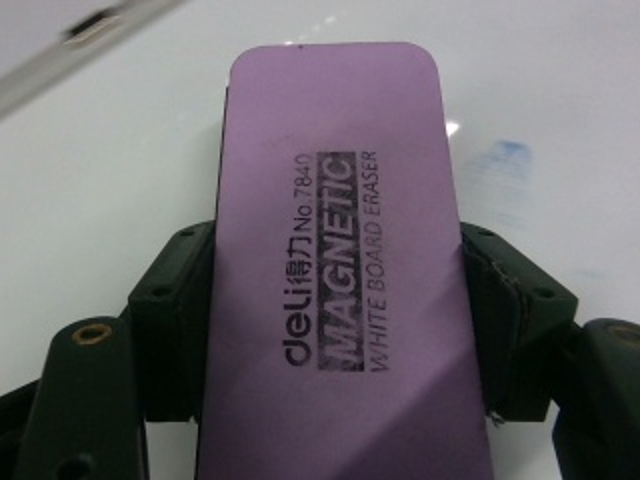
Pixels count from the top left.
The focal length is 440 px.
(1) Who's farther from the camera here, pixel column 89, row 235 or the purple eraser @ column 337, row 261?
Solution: It would be pixel column 89, row 235.
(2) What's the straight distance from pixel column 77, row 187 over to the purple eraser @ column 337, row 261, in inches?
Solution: Looks like 3.9 in.
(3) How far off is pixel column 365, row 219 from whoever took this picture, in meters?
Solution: The camera is 0.084 m from pixel column 365, row 219.
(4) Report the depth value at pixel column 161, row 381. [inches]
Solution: 2.7 in, roughly.
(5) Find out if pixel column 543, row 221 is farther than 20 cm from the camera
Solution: No.
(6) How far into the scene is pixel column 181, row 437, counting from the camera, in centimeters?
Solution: It's roughly 10.3 cm from the lens.
